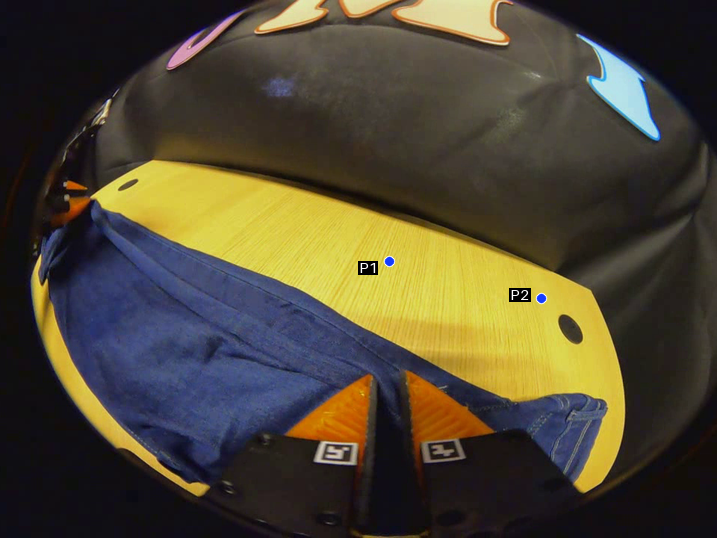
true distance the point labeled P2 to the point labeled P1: 216 millimeters
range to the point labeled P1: 248 millimeters
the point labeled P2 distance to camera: 248 millimeters
